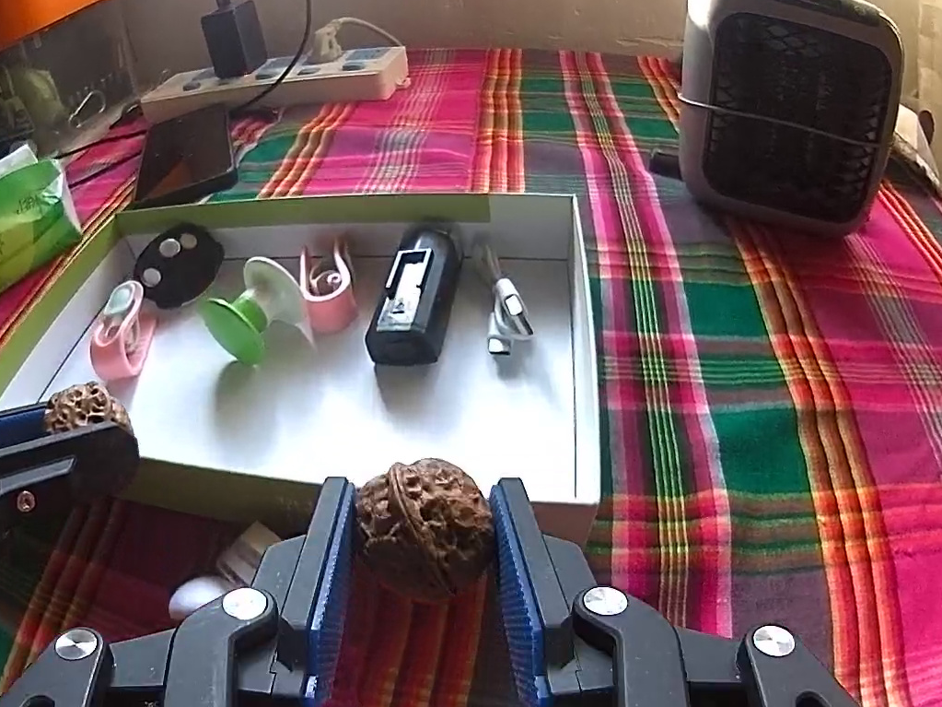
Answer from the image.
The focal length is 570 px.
Question: Would swinging the camera right bring the green suction disc closer to the middle of the image?
Answer: no

Question: If you cut the picture in two and binned the half without the part of the shallow green-and-white box at pixel [234, 442], which half, left or right, did you bin?
Answer: right

Question: After turning this image 90 degrees to the left, is the shallow green-and-white box at pixel [234, 442] in the top or bottom half?
Answer: bottom

